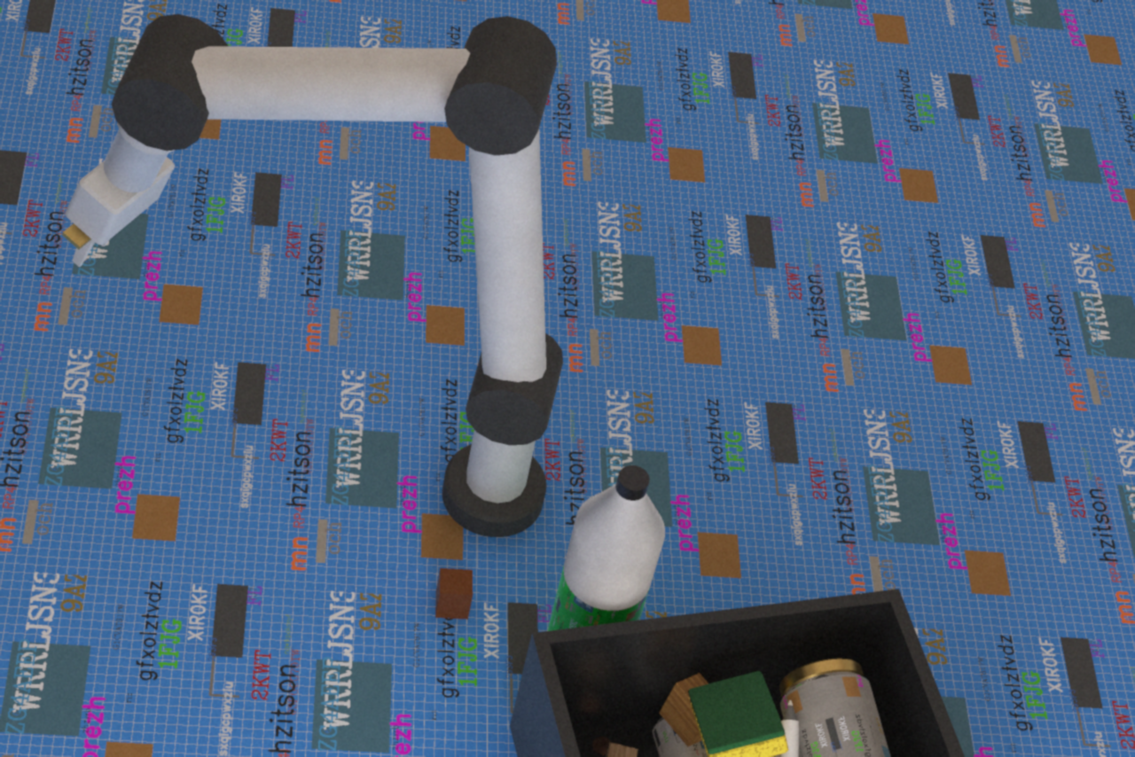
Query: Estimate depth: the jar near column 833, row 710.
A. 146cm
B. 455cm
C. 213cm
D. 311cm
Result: C
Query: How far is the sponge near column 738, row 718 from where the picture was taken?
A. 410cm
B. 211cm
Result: B
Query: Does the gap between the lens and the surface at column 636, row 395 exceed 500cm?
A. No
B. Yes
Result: A
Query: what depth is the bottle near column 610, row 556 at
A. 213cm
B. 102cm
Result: A
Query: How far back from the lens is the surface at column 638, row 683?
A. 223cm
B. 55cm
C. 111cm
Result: A
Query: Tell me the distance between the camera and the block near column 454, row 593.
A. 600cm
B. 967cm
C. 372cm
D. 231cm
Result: D
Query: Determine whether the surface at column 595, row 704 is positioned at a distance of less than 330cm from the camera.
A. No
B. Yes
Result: B
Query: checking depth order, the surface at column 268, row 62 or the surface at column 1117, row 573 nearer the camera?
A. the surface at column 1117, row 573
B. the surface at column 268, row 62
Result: B
